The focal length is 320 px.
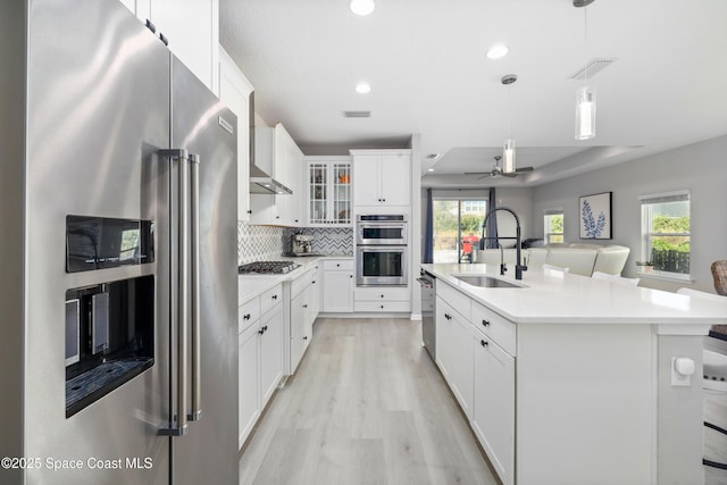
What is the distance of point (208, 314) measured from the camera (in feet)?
3.37

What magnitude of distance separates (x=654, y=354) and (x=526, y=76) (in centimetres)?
257

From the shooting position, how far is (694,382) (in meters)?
1.28

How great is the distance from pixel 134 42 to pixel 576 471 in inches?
78.9

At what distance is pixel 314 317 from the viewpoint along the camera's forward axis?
3.93 m

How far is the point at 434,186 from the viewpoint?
885cm

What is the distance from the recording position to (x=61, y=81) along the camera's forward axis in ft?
1.75

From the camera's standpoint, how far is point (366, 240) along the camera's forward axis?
4582 millimetres

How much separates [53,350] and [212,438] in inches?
29.1

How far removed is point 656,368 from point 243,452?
1994 millimetres

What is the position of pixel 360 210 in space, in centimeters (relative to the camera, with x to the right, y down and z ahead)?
(-4, -46, 462)

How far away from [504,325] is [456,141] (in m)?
4.19

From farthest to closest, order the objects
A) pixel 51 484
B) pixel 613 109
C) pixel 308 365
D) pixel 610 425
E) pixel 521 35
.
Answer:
pixel 613 109 → pixel 308 365 → pixel 521 35 → pixel 610 425 → pixel 51 484

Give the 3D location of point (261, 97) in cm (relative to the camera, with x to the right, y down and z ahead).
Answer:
(-108, -154, 340)

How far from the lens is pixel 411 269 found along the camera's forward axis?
455cm

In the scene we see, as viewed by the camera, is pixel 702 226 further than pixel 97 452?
Yes

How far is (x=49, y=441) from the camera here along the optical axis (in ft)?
1.69

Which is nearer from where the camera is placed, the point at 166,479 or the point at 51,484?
the point at 51,484

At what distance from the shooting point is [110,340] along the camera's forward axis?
0.71 metres

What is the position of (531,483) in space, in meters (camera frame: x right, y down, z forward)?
(0.67, 0.97, 1.29)

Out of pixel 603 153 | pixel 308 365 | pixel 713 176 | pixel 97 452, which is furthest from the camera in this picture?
pixel 603 153

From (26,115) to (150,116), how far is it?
0.30 meters

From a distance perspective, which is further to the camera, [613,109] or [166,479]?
[613,109]
